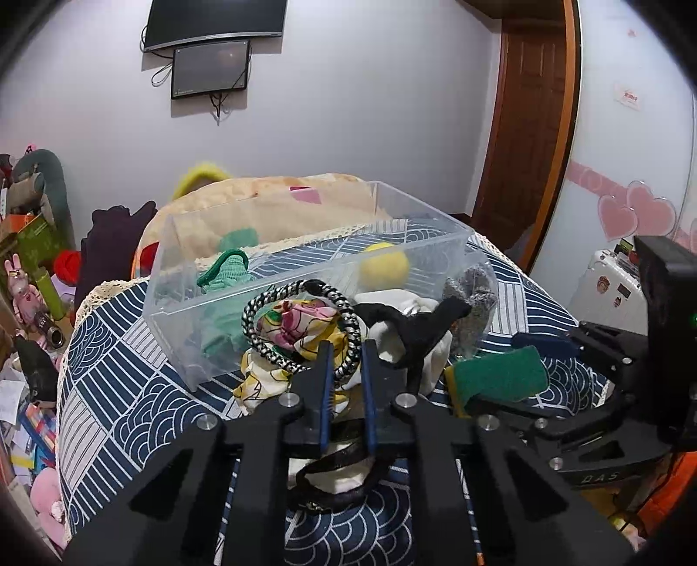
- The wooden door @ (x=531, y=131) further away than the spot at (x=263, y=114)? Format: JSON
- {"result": true}
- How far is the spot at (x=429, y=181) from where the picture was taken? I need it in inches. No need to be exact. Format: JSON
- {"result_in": 75}
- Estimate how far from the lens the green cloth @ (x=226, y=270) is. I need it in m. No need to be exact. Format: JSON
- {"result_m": 0.22}
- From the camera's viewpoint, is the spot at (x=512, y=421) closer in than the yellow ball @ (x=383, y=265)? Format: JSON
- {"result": true}
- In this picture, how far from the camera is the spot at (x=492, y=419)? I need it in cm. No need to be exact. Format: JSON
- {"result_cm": 7}
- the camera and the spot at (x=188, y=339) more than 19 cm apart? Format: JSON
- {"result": false}
